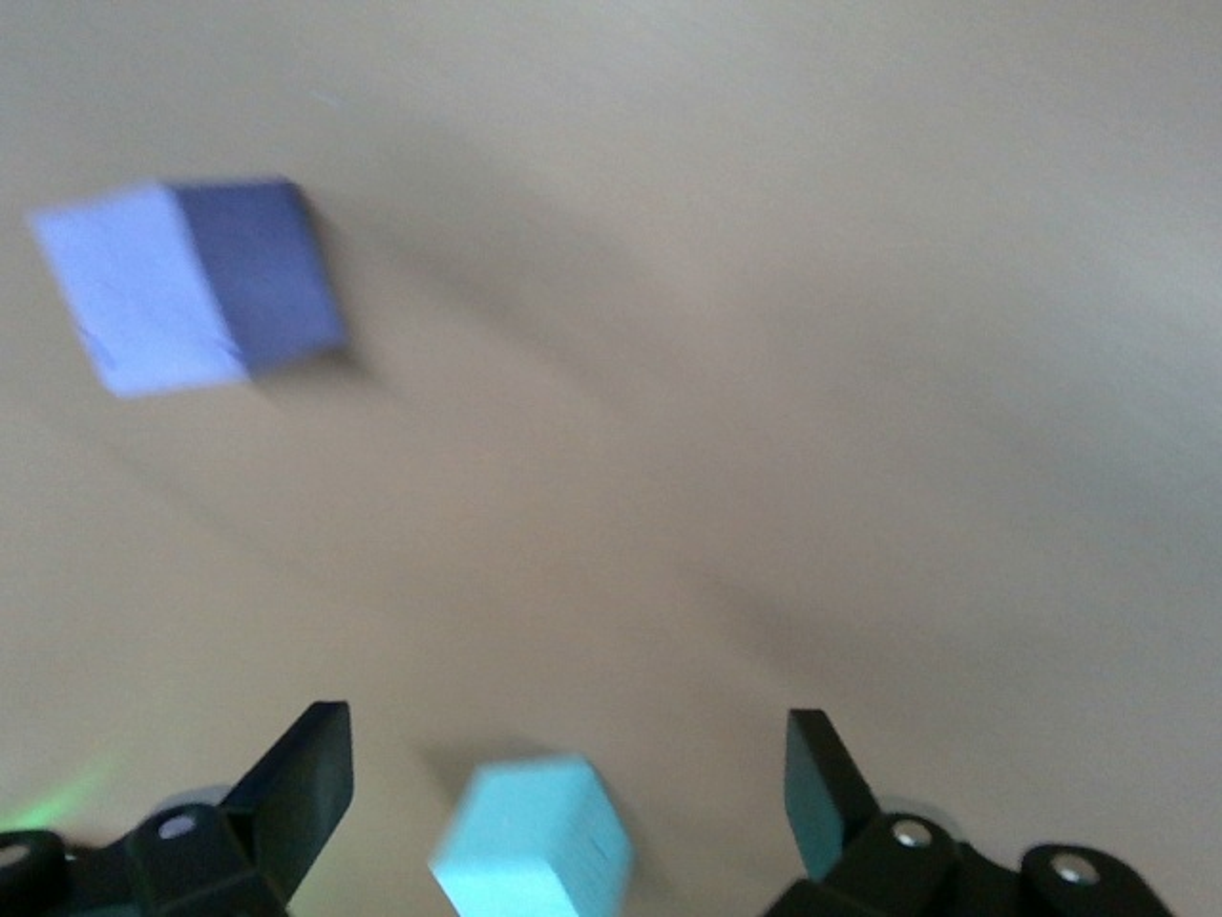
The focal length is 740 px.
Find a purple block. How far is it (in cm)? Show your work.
Location: (193, 285)
Opposite edges: (158, 183), (221, 382)
Apparent size = √((221 - 158)² + (382 - 183)²) = 209 px
Actual size ≈ 6.4 cm
Depth = focal length × actual size / apparent size = 740 × 6.4 / 209 = 22.7 cm
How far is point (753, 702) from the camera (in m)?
0.322
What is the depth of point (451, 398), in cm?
29.7
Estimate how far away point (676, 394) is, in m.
0.274
